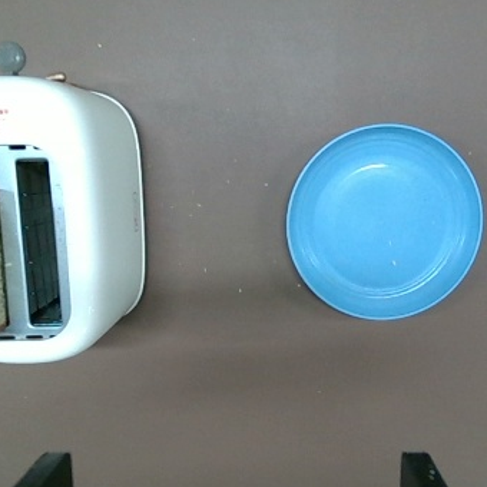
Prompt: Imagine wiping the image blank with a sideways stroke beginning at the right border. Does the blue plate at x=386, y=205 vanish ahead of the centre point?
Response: Yes.

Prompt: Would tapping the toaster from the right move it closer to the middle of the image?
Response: No.

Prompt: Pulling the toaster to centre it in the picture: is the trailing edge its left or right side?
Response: Left.

